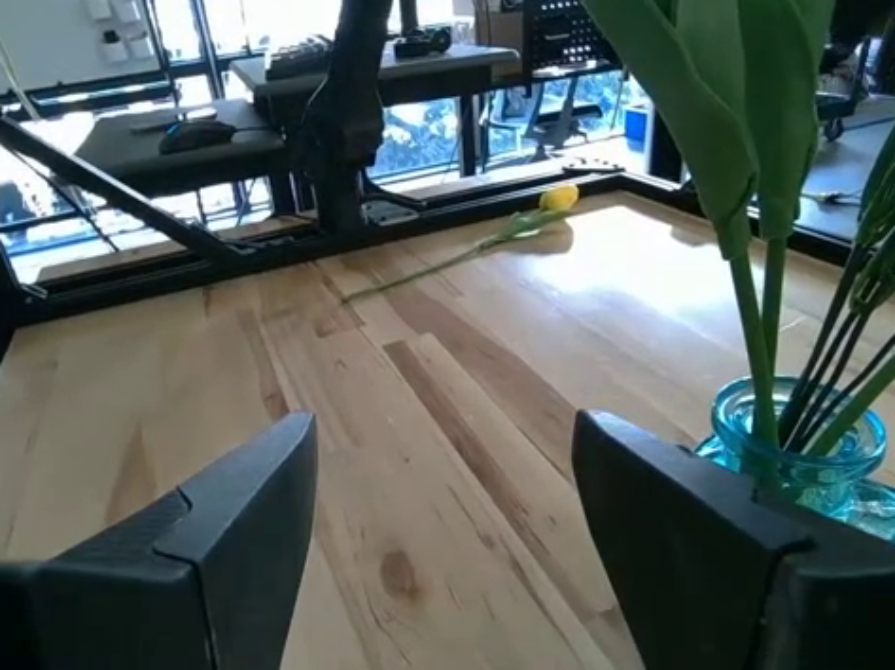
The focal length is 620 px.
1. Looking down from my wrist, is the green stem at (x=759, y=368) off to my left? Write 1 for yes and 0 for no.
0
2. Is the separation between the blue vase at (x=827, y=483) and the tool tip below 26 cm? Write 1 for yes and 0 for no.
1
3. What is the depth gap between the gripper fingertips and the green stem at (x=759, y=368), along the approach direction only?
6.3 cm.
